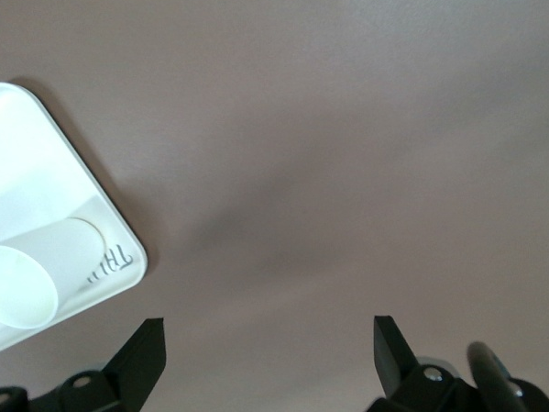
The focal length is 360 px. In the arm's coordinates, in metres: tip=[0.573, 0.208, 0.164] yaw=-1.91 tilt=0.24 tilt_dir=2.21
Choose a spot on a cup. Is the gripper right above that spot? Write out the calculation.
Cup: pixel (35, 274)
Going straight down, the gripper lands at: (303, 202)
Offset right in the picture ≈ -0.227 m
Offset up in the picture ≈ -0.051 m
Picture right, in the arm's axes = (cos(yaw), sin(yaw)) = (cos(-1.91), sin(-1.91)) = (-0.333, -0.943)
Picture up, in the arm's axes = (-sin(yaw), cos(yaw)) = (0.943, -0.333)
Move = offset right * picture right + offset up * picture up = -0.227 * (-0.333, -0.943) + (-0.051) * (0.943, -0.333) = (0.027, 0.231) m
Goal = tip + move = (0.573, 0.208) + (0.027, 0.231) = (0.600, 0.439) m
Length of the move = sqrt(0.027^2 + 0.231^2) = 0.233 m
Lined up (within 0.02 m)? 0.233 >= 0.02, so no
